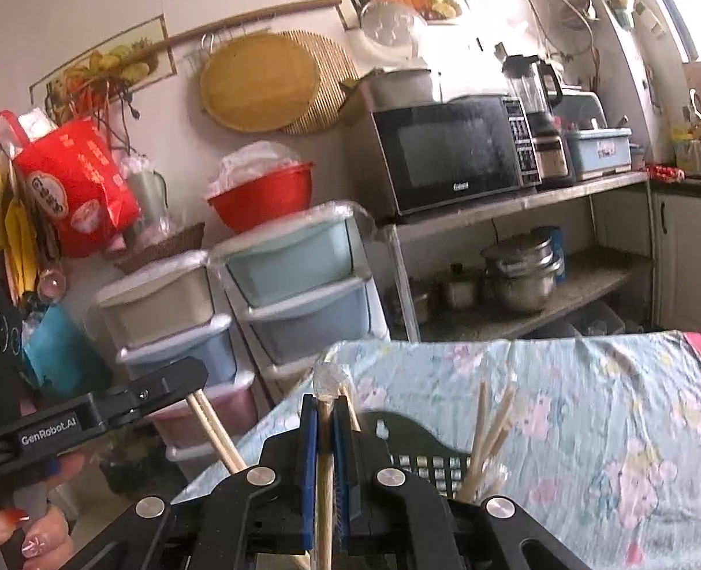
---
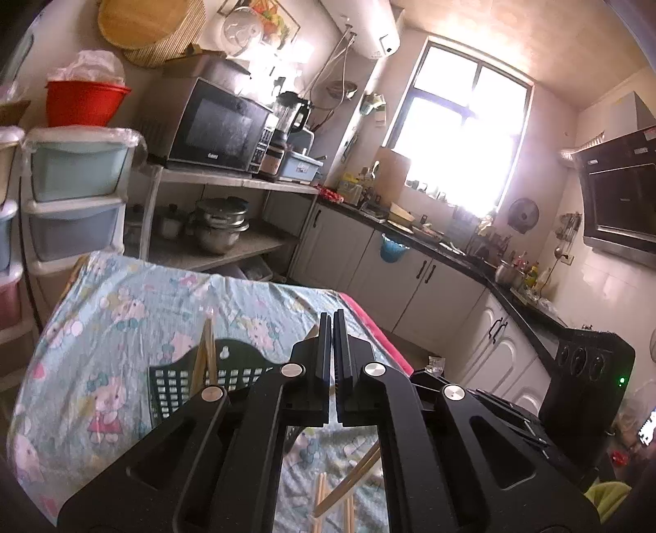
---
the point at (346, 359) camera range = 3.3 inches
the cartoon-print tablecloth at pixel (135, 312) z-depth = 14.6 inches
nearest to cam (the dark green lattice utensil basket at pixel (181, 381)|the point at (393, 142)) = the dark green lattice utensil basket at pixel (181, 381)
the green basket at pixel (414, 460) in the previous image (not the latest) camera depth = 10.4 inches
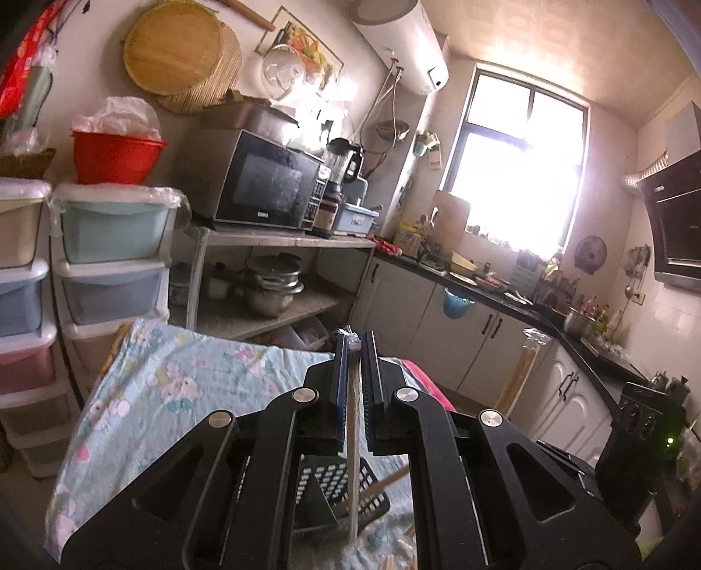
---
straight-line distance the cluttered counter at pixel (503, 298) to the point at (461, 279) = 12.5 inches
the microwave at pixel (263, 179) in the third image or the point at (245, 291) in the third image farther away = the point at (245, 291) in the third image
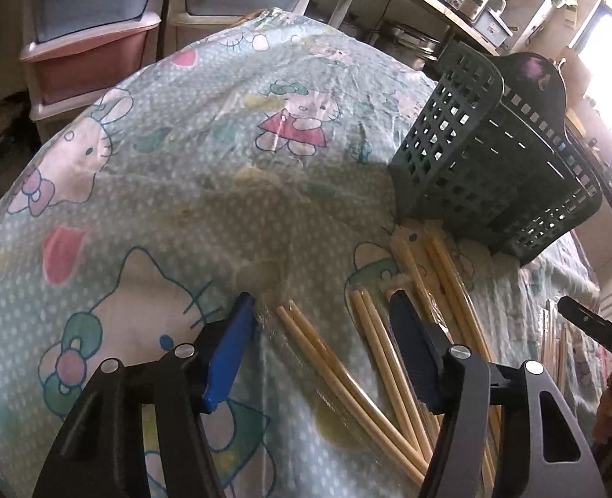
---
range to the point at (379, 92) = 11.6 inches
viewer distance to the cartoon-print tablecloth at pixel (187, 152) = 5.8 inches
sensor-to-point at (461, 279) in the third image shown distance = 58.3 inches
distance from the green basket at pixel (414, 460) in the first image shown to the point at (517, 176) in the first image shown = 33.3 inches
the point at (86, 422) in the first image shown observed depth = 4.1 inches
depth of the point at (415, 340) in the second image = 62.5 inches
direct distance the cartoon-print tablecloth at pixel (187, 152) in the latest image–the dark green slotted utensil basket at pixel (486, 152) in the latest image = 7.0 inches
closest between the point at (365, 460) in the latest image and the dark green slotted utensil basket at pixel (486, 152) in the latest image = the point at (365, 460) in the latest image
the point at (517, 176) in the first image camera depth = 34.0 inches
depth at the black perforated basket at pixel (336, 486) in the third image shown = 10.6 inches
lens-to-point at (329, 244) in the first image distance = 31.6 inches
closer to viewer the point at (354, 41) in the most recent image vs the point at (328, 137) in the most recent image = the point at (328, 137) in the most recent image
